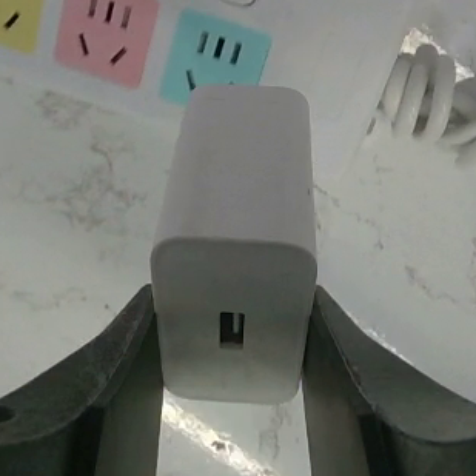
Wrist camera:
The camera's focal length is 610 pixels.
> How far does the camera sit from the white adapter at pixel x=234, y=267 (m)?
The depth is 0.110 meters.
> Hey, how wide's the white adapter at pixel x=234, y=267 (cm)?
2.9 centimeters or so.
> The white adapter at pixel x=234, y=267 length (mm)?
Approximately 73 millimeters.
